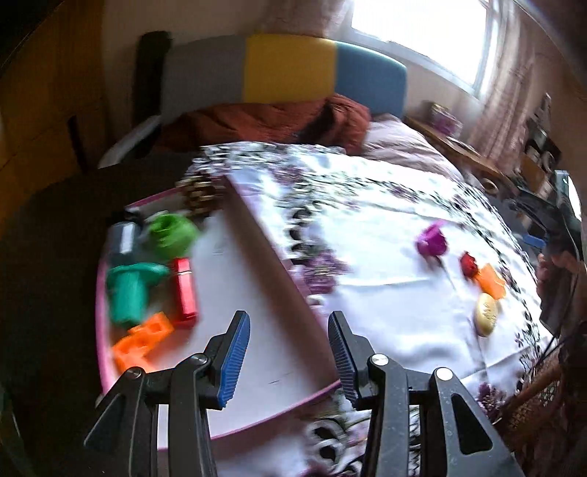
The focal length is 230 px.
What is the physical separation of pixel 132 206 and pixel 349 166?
412 mm

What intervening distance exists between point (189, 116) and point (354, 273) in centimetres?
79.4

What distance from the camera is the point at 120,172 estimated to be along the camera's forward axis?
376 mm

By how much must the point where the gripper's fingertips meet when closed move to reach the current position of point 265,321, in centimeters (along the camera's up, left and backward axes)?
(-2.5, 2.0, -7.0)

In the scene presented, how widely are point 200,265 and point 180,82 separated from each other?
0.943 meters

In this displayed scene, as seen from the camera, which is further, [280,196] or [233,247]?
[280,196]

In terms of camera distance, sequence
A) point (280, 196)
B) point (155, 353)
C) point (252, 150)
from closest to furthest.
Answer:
point (155, 353), point (280, 196), point (252, 150)

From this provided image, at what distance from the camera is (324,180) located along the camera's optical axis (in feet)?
1.246

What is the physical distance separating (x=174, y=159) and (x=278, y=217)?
291 mm

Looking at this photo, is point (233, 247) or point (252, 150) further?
point (252, 150)

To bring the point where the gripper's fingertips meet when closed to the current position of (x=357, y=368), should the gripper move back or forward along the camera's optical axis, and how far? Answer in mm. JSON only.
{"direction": "back", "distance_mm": 62}

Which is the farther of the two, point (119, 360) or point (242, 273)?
point (242, 273)

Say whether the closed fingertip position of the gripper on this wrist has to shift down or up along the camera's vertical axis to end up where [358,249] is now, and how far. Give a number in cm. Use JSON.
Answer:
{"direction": "up", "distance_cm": 4.3}

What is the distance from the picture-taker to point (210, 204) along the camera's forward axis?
264mm

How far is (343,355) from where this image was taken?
81 millimetres

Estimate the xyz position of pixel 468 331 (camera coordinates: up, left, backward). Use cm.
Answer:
(-9.6, -22.8, -20.5)

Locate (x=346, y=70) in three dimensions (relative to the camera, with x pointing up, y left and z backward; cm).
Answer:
(80.1, -25.0, -70.8)

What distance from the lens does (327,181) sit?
1.244ft

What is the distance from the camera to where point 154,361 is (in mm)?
161

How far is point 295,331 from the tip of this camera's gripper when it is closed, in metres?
0.074

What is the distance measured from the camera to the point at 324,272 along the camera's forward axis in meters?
0.244

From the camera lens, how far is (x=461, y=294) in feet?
0.810

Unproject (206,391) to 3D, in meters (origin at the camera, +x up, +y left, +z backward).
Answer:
(-0.046, 0.028, -0.063)

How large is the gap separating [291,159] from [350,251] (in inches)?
9.99

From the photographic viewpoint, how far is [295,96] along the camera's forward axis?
2.519 feet

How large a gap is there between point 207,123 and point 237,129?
0.122 metres

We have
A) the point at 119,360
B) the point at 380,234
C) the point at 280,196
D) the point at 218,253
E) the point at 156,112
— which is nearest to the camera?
the point at 119,360
